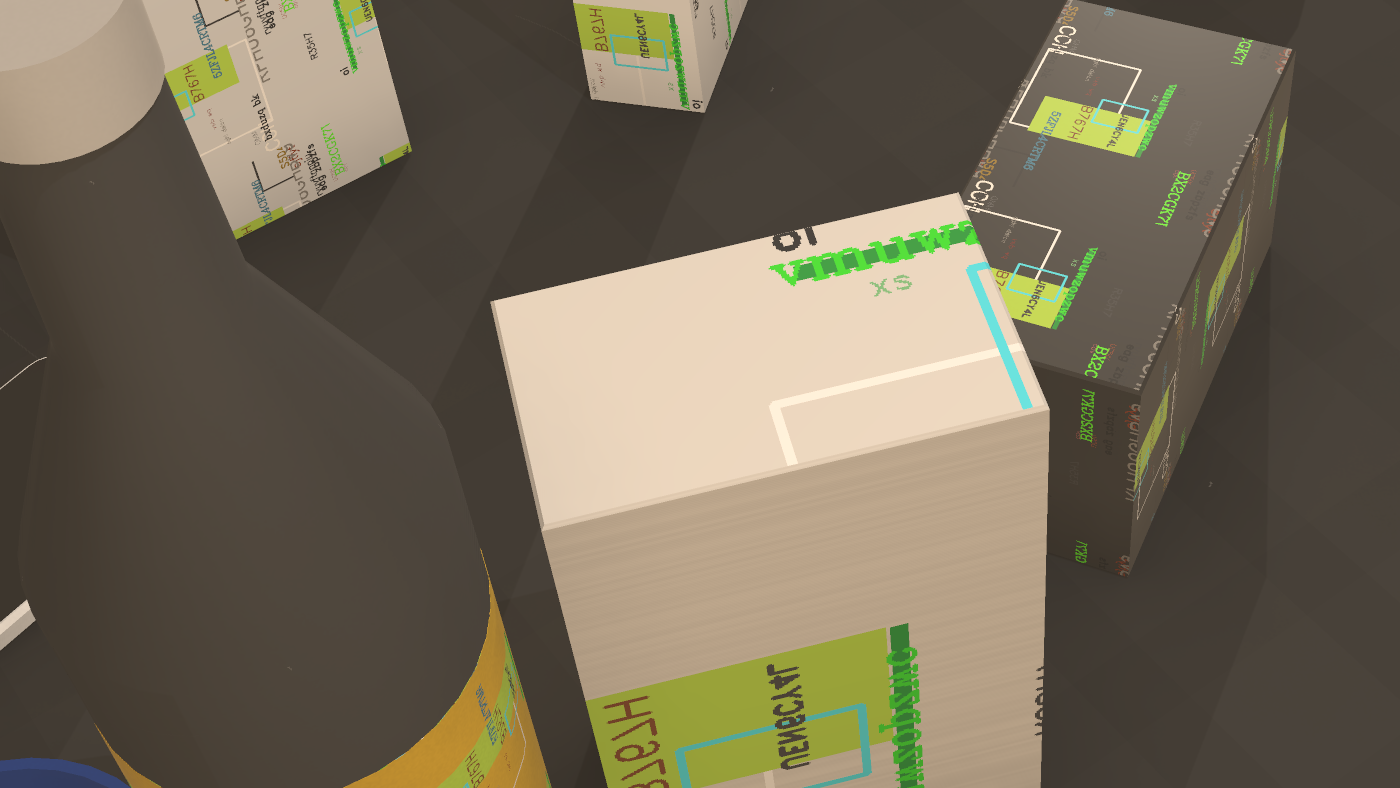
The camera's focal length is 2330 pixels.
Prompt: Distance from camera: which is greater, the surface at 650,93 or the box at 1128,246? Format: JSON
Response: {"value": "surface at 650,93"}

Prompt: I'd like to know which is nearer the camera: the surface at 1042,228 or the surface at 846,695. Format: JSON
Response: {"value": "surface at 846,695"}

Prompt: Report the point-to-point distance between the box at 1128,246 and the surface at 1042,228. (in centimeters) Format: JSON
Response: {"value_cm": 2.2}

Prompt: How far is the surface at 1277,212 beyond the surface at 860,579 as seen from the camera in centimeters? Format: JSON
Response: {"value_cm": 21.0}

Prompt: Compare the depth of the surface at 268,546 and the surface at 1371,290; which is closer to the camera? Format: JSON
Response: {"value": "surface at 268,546"}

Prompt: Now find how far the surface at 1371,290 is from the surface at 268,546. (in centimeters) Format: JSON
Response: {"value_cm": 38.2}

